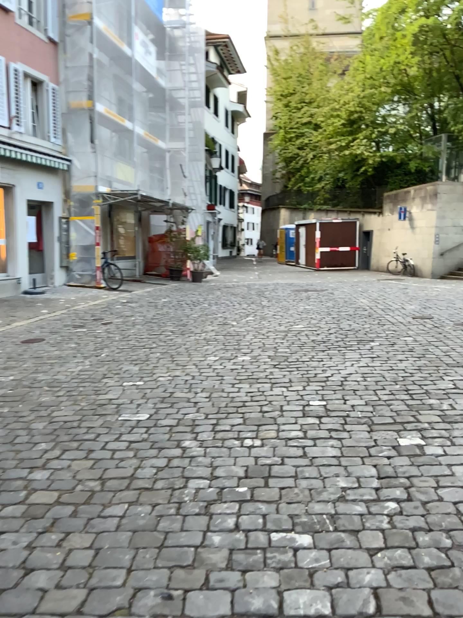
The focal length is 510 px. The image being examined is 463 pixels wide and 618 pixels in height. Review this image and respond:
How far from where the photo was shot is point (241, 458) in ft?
9.98

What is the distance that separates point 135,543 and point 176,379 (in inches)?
102

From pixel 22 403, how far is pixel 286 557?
9.59 ft

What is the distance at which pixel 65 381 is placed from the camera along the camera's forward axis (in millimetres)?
4816

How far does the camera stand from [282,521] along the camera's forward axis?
2361 mm

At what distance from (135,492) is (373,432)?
5.18 ft

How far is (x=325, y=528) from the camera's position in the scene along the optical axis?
2.29 m

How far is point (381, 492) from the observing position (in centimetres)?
258

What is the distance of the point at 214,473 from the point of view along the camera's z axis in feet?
9.41

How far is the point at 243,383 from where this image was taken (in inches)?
181

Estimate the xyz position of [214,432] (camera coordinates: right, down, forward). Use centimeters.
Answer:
(-12, 85, 347)

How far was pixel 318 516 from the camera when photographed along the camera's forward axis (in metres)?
2.39

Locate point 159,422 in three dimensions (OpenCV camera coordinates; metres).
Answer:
(-0.53, 0.84, 3.70)

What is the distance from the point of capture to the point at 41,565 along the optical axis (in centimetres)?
215

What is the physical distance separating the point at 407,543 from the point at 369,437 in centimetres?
112

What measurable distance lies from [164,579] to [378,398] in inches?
96.9

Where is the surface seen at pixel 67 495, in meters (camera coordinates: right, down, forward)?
(-0.87, 0.99, 2.71)
